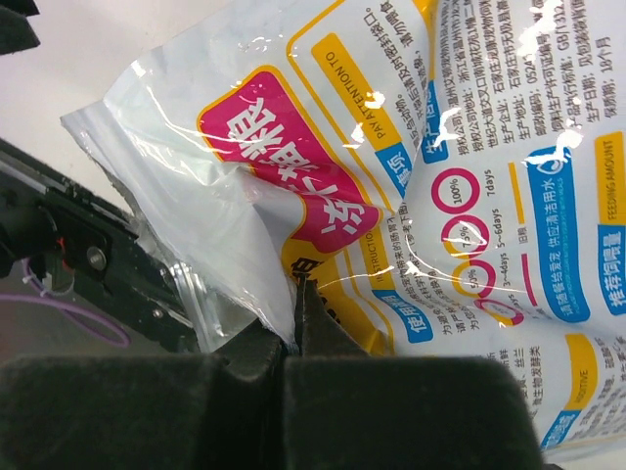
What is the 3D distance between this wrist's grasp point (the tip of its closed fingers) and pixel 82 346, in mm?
525

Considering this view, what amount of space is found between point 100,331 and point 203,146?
490mm

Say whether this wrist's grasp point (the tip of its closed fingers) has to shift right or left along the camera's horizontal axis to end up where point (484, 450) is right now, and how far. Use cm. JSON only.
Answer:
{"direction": "right", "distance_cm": 1.9}

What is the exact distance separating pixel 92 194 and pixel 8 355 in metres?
0.38

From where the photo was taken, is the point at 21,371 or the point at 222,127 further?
the point at 222,127

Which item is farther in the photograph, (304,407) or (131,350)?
(131,350)

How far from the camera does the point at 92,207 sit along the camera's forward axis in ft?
1.49

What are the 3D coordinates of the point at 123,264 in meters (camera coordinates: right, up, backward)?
(-0.232, -0.033, -0.461)

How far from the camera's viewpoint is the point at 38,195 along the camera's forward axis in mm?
473

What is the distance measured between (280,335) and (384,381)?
6.1 cm

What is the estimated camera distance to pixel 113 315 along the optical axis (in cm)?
49.5

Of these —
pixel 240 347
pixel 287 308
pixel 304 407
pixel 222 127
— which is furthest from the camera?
pixel 222 127

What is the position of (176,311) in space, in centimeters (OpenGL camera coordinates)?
(-16.4, -8.8, -45.3)

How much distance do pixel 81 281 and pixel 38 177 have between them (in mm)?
140

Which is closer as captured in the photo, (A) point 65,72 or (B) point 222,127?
(B) point 222,127

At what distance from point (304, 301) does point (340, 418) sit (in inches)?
3.49

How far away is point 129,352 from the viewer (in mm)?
507

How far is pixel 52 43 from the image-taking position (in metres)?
0.40

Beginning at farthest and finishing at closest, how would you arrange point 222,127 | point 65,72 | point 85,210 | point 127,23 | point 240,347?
point 85,210, point 65,72, point 127,23, point 222,127, point 240,347

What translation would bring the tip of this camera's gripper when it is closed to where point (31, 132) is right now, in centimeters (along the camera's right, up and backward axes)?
(-33.2, 14.4, -30.2)

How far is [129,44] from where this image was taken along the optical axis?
0.37 meters

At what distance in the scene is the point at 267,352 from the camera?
0.08 m

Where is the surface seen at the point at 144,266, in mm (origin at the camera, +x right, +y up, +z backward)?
(-202, -35, -451)

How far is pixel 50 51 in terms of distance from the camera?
40.4cm

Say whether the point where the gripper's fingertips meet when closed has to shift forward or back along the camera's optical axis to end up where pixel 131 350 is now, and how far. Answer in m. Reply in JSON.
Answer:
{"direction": "forward", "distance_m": 0.355}

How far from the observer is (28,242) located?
1.453 ft
